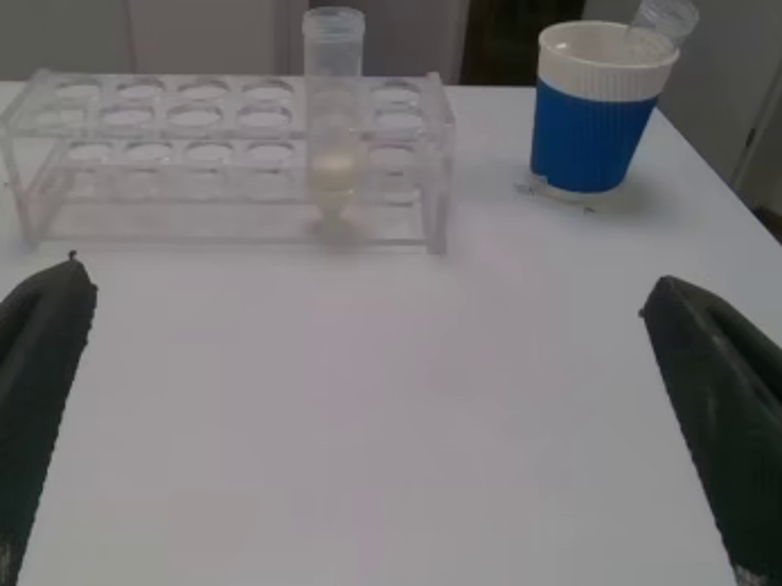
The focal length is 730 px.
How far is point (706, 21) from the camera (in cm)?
142.2
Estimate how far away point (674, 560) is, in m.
0.264
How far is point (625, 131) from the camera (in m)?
0.426
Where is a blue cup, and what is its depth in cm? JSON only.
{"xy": [607, 66], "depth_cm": 39.4}
